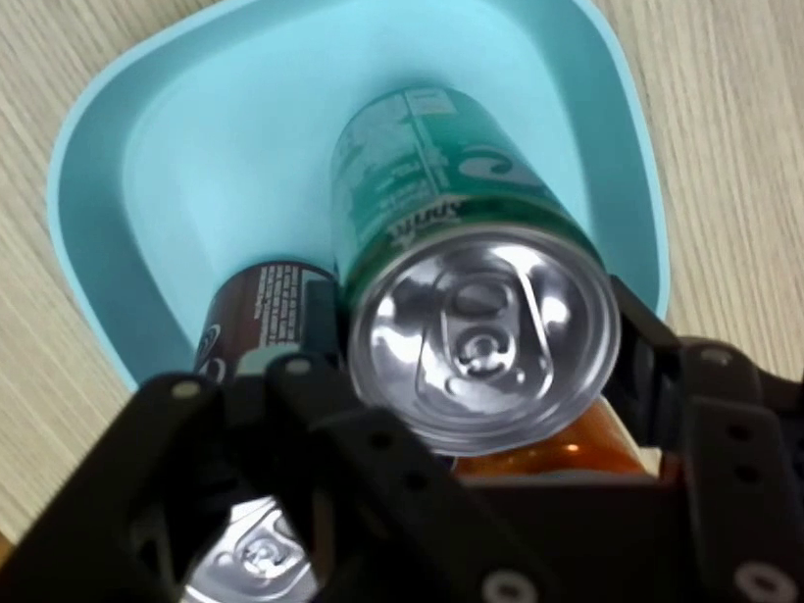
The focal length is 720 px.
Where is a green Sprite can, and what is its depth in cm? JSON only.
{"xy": [478, 302], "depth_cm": 14.2}
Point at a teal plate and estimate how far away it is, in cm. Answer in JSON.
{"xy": [187, 194], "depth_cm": 24.4}
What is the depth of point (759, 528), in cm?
7.9
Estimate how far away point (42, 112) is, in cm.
23.4
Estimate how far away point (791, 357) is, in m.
0.28
